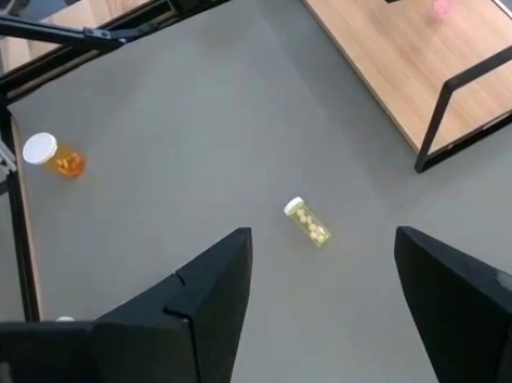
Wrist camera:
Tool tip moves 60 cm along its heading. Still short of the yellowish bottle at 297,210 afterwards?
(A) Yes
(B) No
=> (B)
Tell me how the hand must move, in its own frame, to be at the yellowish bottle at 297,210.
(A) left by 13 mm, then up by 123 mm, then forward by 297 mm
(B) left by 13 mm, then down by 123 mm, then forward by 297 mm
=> (B)
